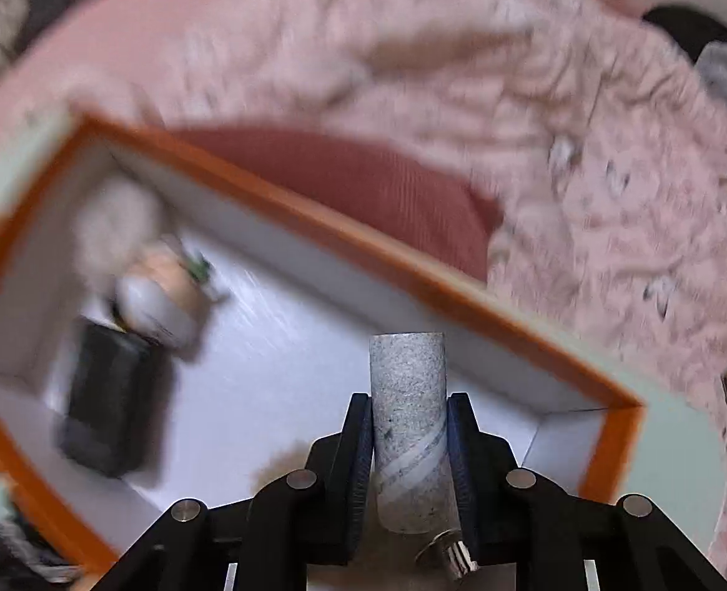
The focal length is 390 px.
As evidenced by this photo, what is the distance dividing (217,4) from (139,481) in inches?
30.26

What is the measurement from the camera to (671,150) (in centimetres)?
44.5

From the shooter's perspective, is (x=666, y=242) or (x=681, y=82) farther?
(x=681, y=82)

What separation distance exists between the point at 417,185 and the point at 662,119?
1.986 feet

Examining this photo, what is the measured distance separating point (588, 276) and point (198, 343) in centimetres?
39.2

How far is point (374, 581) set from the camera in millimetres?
129

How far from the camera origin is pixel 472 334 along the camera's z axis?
0.118 metres

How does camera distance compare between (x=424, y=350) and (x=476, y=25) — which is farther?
(x=476, y=25)

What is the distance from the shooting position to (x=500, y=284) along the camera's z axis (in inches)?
12.05

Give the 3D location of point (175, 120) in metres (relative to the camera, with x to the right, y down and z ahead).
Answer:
(-0.245, -0.222, 0.415)

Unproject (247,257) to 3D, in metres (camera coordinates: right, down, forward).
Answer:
(-0.051, -0.017, 0.164)

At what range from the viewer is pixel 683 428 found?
16.4 centimetres

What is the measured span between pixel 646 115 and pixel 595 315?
0.446m

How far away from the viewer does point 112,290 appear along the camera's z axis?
0.140 m

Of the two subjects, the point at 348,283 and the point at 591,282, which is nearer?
the point at 348,283

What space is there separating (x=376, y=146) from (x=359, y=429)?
0.200 m

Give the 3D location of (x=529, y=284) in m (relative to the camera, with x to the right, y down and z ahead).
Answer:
(0.145, -0.010, 0.314)

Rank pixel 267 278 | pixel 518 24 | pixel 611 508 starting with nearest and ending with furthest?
pixel 611 508, pixel 267 278, pixel 518 24

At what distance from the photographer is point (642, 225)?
41.4 centimetres

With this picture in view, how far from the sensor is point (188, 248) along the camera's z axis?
0.554ft

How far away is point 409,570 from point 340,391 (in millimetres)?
84

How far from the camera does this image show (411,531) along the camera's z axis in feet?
0.333

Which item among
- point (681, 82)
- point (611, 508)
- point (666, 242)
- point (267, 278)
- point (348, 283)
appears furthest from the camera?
point (681, 82)
